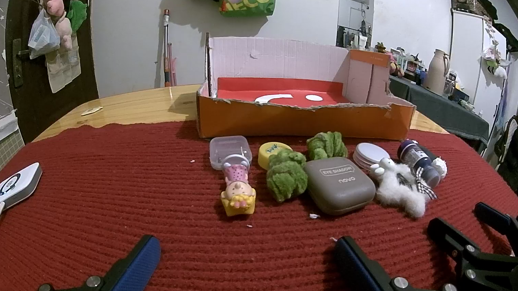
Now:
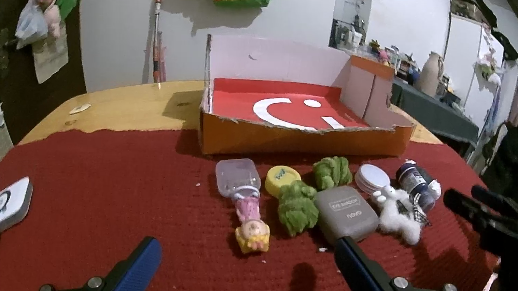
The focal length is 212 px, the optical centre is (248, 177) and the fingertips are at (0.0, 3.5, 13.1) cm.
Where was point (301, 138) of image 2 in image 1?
[293, 116]
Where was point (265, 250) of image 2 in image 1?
[250, 212]
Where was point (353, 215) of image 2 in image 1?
[346, 180]
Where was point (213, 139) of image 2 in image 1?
[209, 121]
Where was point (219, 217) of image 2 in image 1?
[209, 187]
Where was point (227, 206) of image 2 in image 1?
[218, 178]
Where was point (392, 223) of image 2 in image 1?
[392, 193]
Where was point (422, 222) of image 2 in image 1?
[427, 194]
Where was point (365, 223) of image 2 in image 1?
[360, 188]
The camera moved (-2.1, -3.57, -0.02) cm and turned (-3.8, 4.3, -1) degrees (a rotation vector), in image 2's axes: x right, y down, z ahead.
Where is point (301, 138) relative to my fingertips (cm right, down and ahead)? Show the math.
Same point in image 1: (293, 116)
Lens distortion: small
With the camera's turn undone = (293, 116) rotated by (3.8, -4.3, 1) degrees = (279, 102)
Disparity in y = 102 - 138 = -36 px
Pixels from centre = 102 - 177 = -75 px
Depth = (focal length × move down - pixels from centre × move ahead) / disparity = (212 × (-3.57) - (-75) × (-0.02)) / (-36) = (-756.84 - 1.5) / (-36) = -758.34 / (-36) = 21.1 cm
Right of the camera ≈ 5.5 cm
Down from the camera ≈ -4.1 cm
Offset = (right, down, depth) - fingertips = (5.5, -4.1, 21.1) - (0.0, 3.5, 13.1) = (5.5, -7.6, 8.0) cm
Between the fingers? no
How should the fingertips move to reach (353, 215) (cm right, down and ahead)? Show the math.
Same point in image 1: (346, 180)
Lens distortion: too large to triangulate
Depth by eye ≈ 14.9 cm
Right of the camera ≈ 8.2 cm
Down from the camera ≈ 2.9 cm
Offset = (right, down, depth) - fingertips = (8.2, 2.9, 14.9) - (0.0, 3.5, 13.1) = (8.2, -0.6, 1.8) cm
Between the fingers? no
